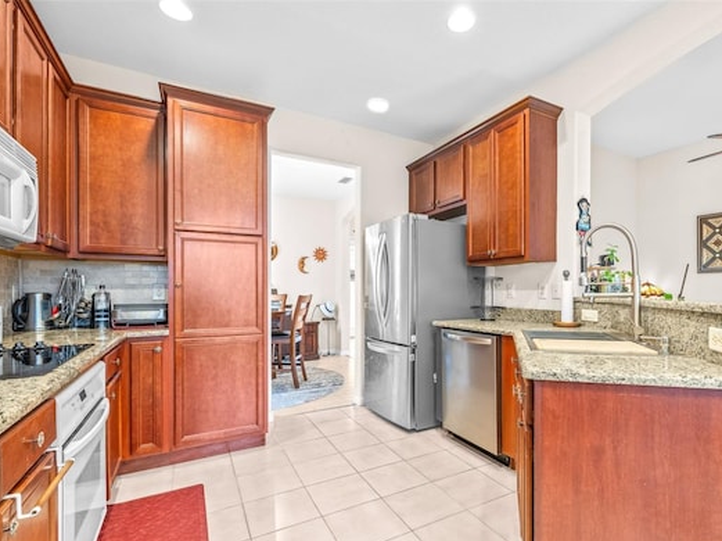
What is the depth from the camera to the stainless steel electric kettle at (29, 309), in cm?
231.1
